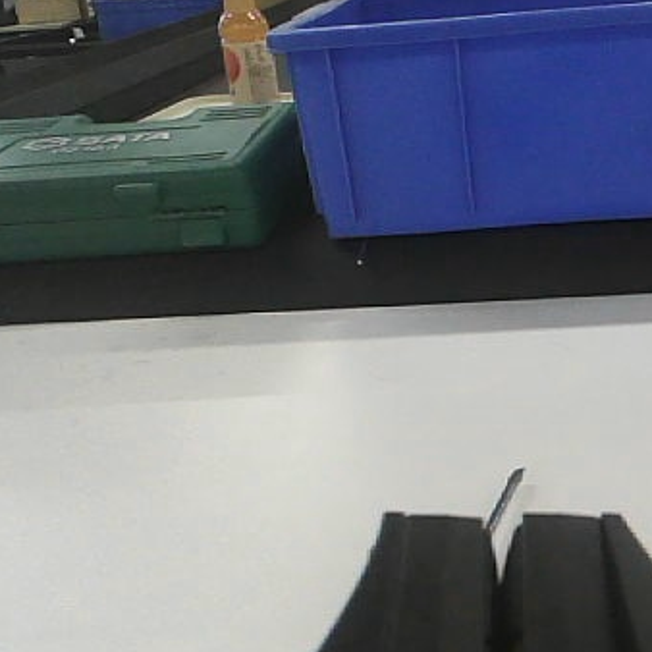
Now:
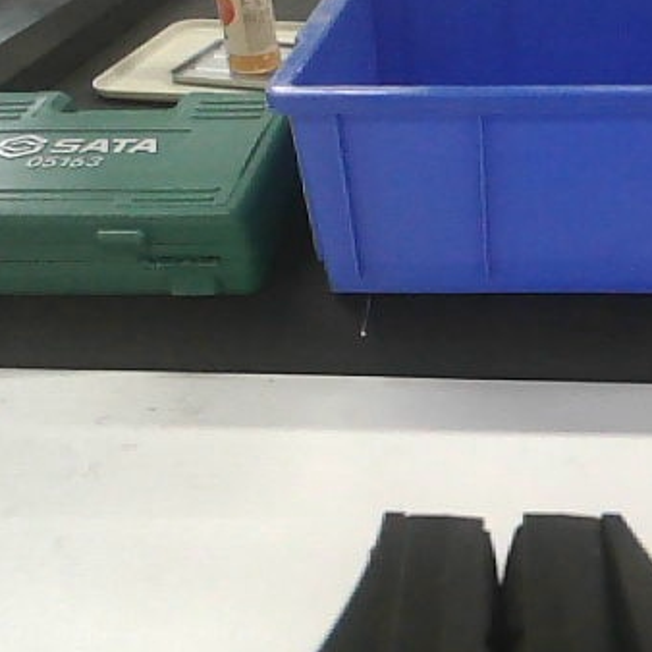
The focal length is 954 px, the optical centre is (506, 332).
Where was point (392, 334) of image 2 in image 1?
[386, 270]
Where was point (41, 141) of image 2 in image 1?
[65, 140]
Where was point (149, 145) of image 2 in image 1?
[162, 136]
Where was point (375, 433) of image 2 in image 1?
[372, 338]
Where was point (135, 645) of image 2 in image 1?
[147, 479]
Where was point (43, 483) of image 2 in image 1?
[60, 388]
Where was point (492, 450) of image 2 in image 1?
[483, 341]
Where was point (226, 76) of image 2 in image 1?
hidden
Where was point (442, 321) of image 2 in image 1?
[433, 255]
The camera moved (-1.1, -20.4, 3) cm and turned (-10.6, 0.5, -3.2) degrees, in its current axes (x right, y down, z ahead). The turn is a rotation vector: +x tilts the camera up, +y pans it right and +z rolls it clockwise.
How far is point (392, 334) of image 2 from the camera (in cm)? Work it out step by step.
Match in image 1: (386, 270)
Lens distortion: small
With the camera's turn undone = (386, 270) rotated by (10.6, -0.5, 3.2) degrees = (383, 81)
Parallax in y = 81 - 334 = -253 px
Pixels from centre = 81 - 332 = -251 px
Depth = (focal length * move down - pixels from centre * move ahead) / parallax = (954 * (-20.4) - (-251) * 3) / (-253) = (-19461.6 - (-753)) / (-253) = -18708.6 / (-253) = 73.9 cm
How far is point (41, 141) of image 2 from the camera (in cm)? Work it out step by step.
Match in image 1: (65, 140)
Lens distortion: small
With the camera's turn undone = (65, 140) rotated by (10.6, -0.5, 3.2) degrees = (45, -81)
Parallax in y = -81 - 141 = -222 px
Pixels from centre = -81 - 332 = -413 px
Depth = (focal length * move down - pixels from centre * move ahead) / parallax = (954 * (-20.4) - (-413) * 3) / (-222) = (-19461.6 - (-1239)) / (-222) = -18222.6 / (-222) = 82.1 cm
